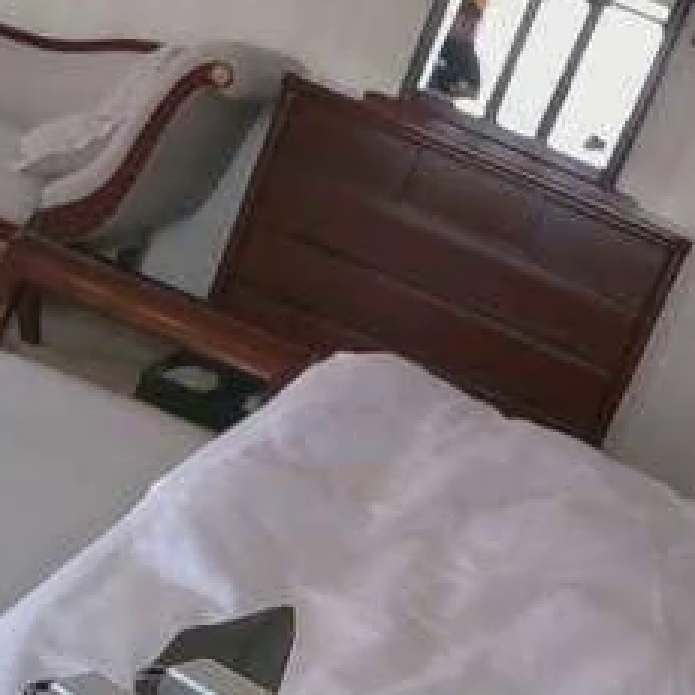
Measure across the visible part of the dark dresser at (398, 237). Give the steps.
Physical size ≈ 111.2 cm
Opposite edges: (253, 186), (651, 328)
Size in pixels = sqrt((651 - 253)^2 + (328 - 186)^2) = 423 px
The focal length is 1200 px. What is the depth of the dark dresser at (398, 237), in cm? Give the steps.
Distance = focal length * physical size / size in pixels = 1200 * 111.2 / 423 = 315.5 cm
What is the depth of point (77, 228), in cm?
291.0
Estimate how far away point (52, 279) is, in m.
1.71
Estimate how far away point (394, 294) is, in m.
3.17
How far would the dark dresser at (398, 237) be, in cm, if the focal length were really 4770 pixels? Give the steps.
Distance = focal length * physical size / size in pixels = 4770 * 111.2 / 423 = 1254.0 cm
